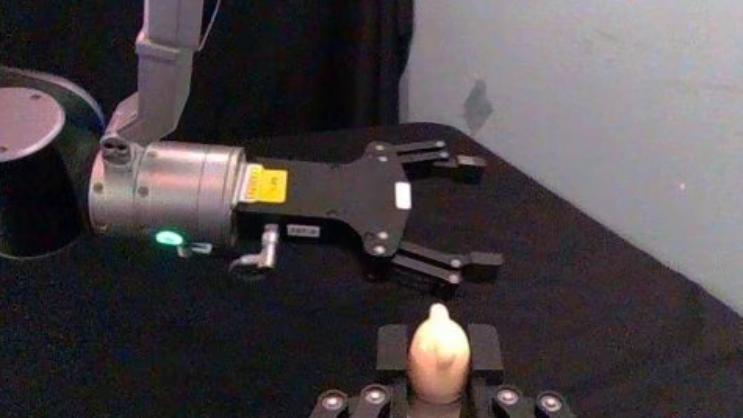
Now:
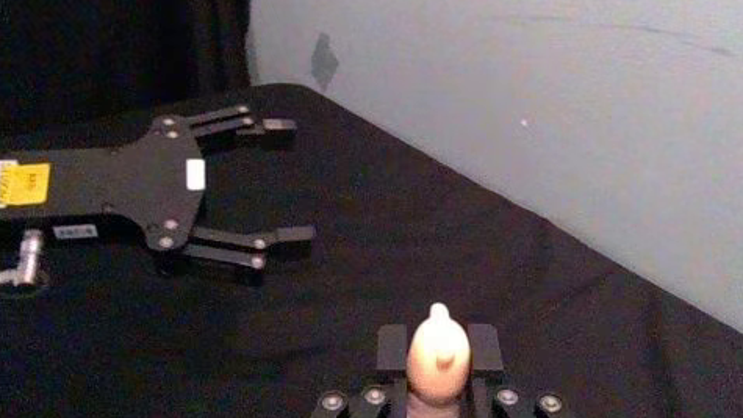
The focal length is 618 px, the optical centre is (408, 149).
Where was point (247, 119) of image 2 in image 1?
[443, 153]
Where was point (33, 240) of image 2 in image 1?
[272, 232]
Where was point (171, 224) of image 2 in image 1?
[383, 235]
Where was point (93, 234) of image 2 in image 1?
[316, 234]
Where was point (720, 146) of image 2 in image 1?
out of view
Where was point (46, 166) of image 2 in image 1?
[284, 173]
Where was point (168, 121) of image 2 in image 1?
[379, 146]
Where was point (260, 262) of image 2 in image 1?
[456, 279]
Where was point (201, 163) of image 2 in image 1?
[407, 186]
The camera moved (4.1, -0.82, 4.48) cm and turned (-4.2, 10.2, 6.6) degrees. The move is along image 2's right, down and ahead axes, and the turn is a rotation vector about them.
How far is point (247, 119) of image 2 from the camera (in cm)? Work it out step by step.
Match in image 1: (443, 153)
Lens distortion: small
With the camera's turn undone = (443, 153) rotated by (4.2, -10.2, -6.6) degrees = (330, 110)
Parallax in x = 330 - 247 = 83 px
Pixels from centre = 330 - 408 = -78 px
Depth = (focal length × move right - pixels from centre × move ahead) / parallax = (618 × 4.1 - (-78) × 4.48) / 83 = (2533.8 - (-349.44)) / 83 = 2883.24 / 83 = 34.7 cm
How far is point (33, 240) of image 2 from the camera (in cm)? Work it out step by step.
Match in image 1: (272, 232)
Lens distortion: small
With the camera's turn undone = (272, 232) rotated by (4.2, -10.2, -6.6) degrees = (161, 212)
Parallax in x = 161 - 33 = 128 px
Pixels from centre = 161 - 408 = -247 px
Depth = (focal length × move right - pixels from centre × move ahead) / parallax = (618 × 4.1 - (-247) × 4.48) / 128 = (2533.8 - (-1106.56)) / 128 = 3640.36 / 128 = 28.4 cm
